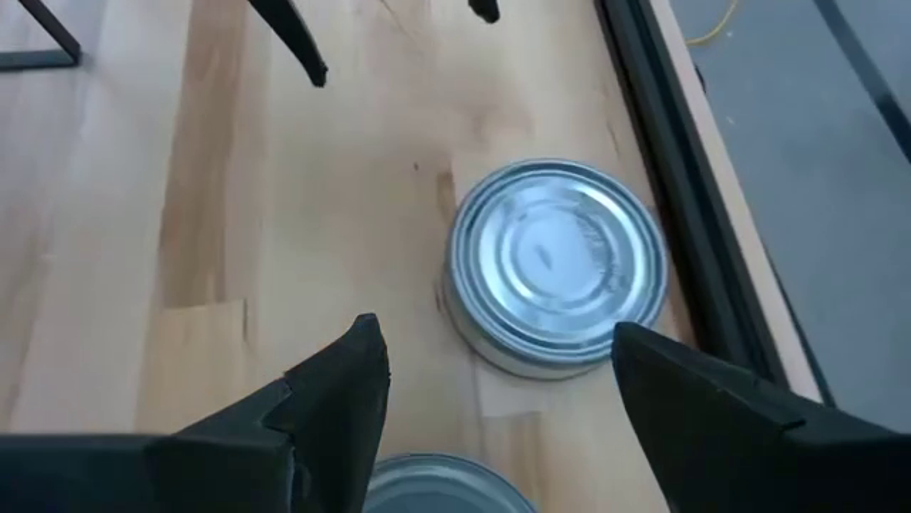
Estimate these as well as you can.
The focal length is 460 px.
remaining stroke from the gripper tips to the black frame bar near (39, 59):
154 mm.
viewer distance to the lid near (558, 261):
170 mm.
TCP aim correction toward the black frame bar near (39, 59):
Left by 223 mm, up by 70 mm.
lateral correction for the lid near (558, 261):
Right.
